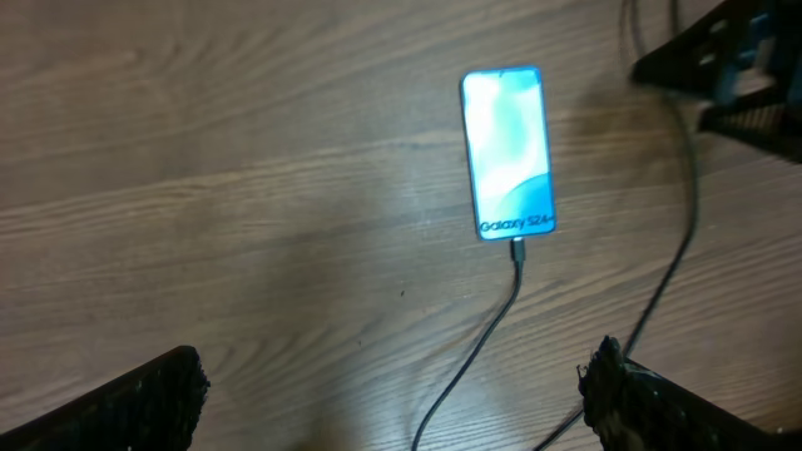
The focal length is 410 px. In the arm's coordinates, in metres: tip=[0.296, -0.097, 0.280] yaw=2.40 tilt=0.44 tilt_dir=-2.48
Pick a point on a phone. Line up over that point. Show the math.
Phone: at (503, 92)
Going straight down, the gripper lands at: (376, 254)
Offset right in the picture ≈ 0.118 m
Offset up in the picture ≈ 0.154 m
Picture right, in the arm's axes = (cos(yaw), sin(yaw)) = (cos(2.40), sin(2.40)) = (-0.737, 0.675)
Picture up, in the arm's axes = (-sin(yaw), cos(yaw)) = (-0.675, -0.737)
Move = offset right × picture right + offset up × picture up = 0.118 × (-0.737, 0.675) + 0.154 × (-0.675, -0.737) = (-0.191, -0.034) m
Target = tip + move = (0.296, -0.097) + (-0.191, -0.034) = (0.105, -0.131) m
Length of the move = √((-0.191)² + (-0.034)²) = 0.194 m
Lined up already (within 0.02 m)? 0.194 ≥ 0.02, so no
